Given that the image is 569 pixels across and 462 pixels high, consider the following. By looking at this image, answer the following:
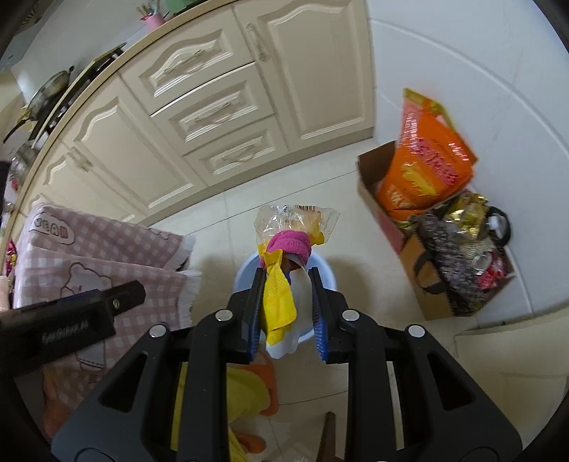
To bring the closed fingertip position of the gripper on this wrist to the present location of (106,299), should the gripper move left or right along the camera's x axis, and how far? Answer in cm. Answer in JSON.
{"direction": "left", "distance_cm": 10.1}

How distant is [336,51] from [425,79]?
313 mm

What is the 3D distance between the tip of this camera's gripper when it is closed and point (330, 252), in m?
0.654

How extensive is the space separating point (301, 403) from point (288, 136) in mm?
980

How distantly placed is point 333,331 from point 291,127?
836 millimetres

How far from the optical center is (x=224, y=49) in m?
0.493

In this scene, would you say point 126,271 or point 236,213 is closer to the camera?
point 126,271

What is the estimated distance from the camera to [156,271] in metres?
0.269

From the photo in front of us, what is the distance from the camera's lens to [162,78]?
1.638ft

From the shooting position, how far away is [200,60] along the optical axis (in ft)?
1.637

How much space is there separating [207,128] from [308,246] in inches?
29.27

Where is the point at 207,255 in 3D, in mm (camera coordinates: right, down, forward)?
(-337, 157, 890)

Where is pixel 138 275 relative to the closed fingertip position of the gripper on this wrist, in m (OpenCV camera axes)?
(-0.201, 0.040, 0.111)

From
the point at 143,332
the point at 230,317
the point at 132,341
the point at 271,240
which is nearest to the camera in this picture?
the point at 230,317

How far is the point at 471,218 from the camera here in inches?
13.41

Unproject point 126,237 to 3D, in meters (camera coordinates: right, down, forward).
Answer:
(-0.281, 0.034, 0.312)

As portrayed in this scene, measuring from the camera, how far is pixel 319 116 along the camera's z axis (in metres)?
0.789

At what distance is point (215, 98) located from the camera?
624 mm

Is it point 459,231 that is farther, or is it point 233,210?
point 233,210

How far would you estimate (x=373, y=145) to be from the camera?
0.938 meters

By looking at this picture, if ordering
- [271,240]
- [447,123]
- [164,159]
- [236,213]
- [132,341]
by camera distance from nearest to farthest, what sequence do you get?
[271,240] → [132,341] → [447,123] → [164,159] → [236,213]

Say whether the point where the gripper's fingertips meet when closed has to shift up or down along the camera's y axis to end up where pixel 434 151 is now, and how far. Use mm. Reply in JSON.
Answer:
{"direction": "up", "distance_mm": 214}

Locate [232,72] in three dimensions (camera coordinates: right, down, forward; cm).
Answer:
(-16.9, -45.5, 56.2)

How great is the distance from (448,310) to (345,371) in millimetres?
373

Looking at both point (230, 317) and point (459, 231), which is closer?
point (230, 317)

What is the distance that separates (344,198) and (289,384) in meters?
0.716

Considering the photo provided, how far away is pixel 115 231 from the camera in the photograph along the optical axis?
29.4 centimetres
